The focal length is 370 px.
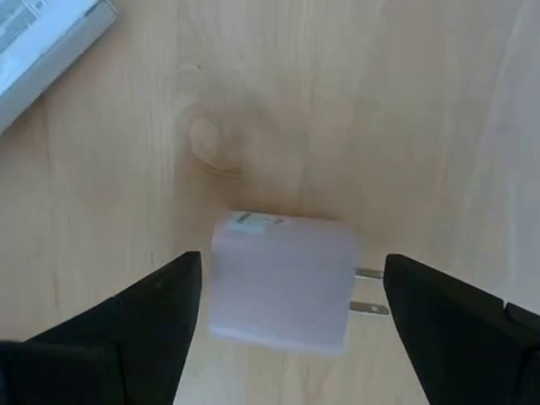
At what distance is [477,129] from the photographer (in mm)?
116

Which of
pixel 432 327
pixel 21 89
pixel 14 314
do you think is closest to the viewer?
pixel 432 327

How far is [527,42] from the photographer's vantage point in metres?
0.110

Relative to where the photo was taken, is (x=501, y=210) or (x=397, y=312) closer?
(x=397, y=312)

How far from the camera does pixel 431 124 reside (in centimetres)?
11.7

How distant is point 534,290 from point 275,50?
0.384 feet

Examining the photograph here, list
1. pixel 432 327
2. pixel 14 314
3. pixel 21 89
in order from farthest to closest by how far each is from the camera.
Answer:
pixel 14 314 > pixel 21 89 > pixel 432 327

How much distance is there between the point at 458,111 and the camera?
11.6cm

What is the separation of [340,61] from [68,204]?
10.6 cm

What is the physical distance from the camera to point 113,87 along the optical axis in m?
0.120

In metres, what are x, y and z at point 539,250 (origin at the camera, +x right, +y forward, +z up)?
(0.088, 0.123, -0.016)

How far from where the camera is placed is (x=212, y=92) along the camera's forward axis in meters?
0.119

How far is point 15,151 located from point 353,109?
0.119m

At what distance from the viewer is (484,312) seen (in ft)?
0.227

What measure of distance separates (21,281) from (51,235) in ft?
0.077

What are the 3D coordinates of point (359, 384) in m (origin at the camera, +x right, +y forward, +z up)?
(0.033, 0.134, -0.067)

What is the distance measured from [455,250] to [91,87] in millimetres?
134

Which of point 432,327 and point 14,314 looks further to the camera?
point 14,314

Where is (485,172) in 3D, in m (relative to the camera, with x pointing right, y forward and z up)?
(0.068, 0.118, 0.009)

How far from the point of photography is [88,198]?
128 millimetres

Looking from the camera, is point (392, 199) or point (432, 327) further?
point (392, 199)

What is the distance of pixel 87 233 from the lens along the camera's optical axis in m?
0.129

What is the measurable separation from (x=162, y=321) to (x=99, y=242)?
0.068 m
